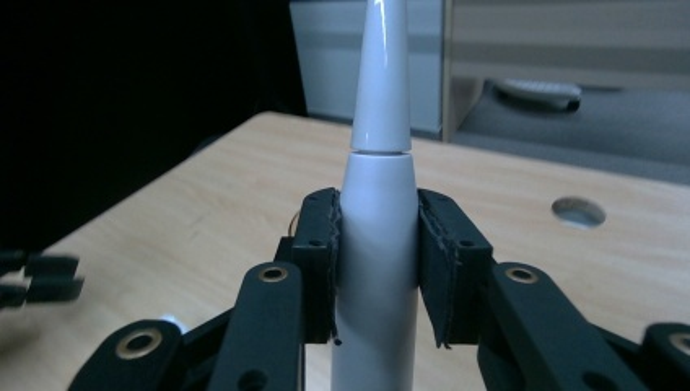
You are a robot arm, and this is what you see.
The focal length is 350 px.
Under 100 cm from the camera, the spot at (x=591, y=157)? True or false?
false
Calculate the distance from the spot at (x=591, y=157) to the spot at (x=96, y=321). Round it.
Estimated: 153 cm.
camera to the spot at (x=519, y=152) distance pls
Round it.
About 139 cm.
